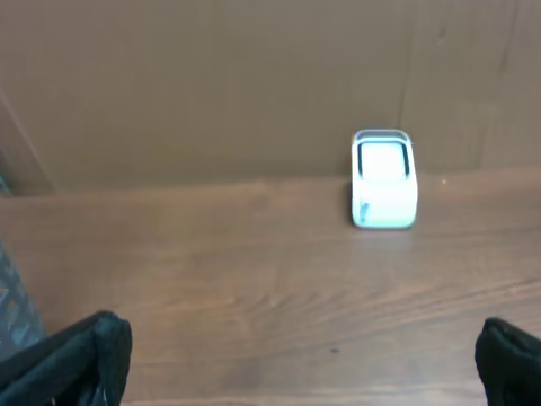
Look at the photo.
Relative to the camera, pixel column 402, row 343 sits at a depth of 38.1 centimetres.
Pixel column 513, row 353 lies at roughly 7.5 centimetres from the camera.
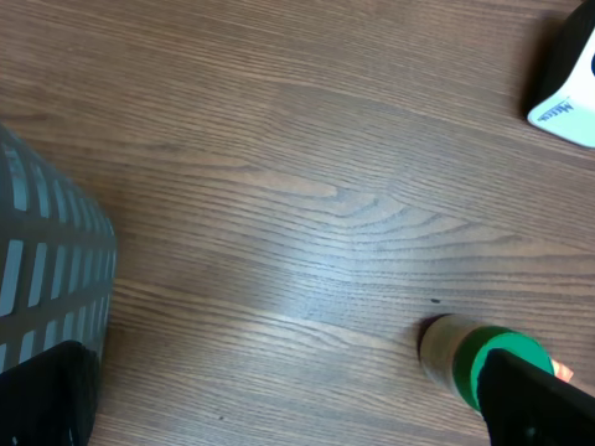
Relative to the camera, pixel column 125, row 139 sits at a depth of 34.7 centimetres.
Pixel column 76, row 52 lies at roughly 34.8 centimetres from the camera.
